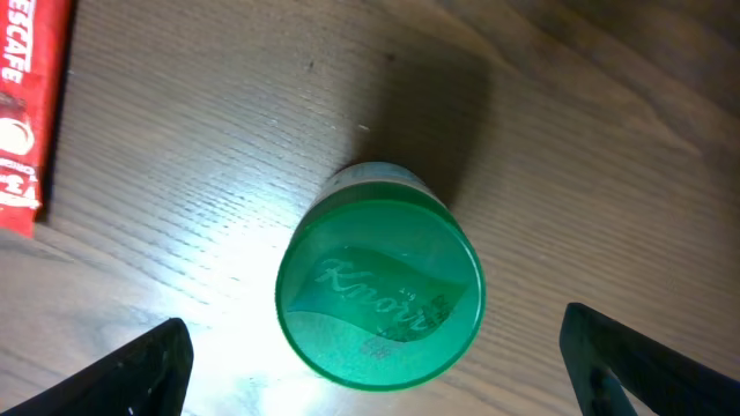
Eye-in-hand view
- After going 1cm forward, am I still short of the green lid? Write 1 for yes and 0 for no.
- 1
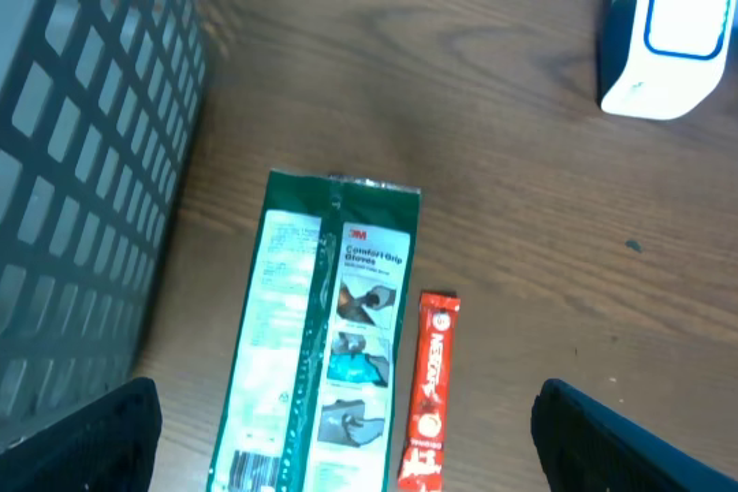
- After going 33cm forward, am I still short of the small orange-edged packet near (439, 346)? Write 1 for yes and 0 for no.
- 0
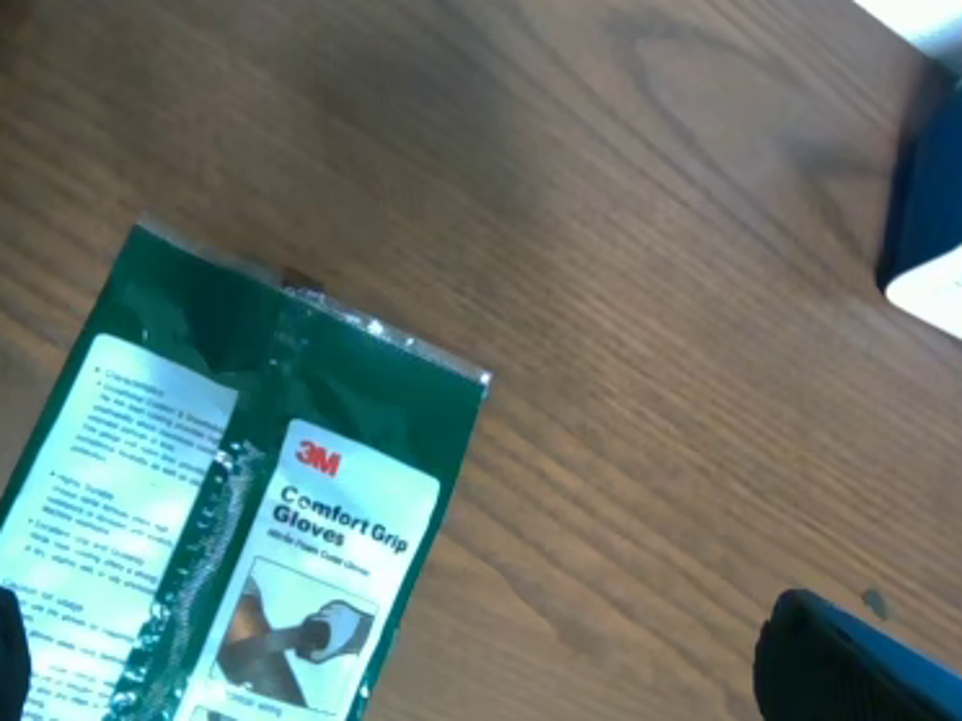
- After going 30cm forward, am I still short of the package? Write 1 for yes and 0 for no.
- 0
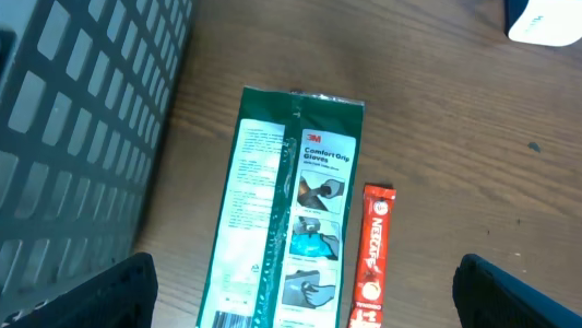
- After going 30cm forward, am I still short of the small orange-edged packet? Write 1 for yes and 0 for no.
- 0
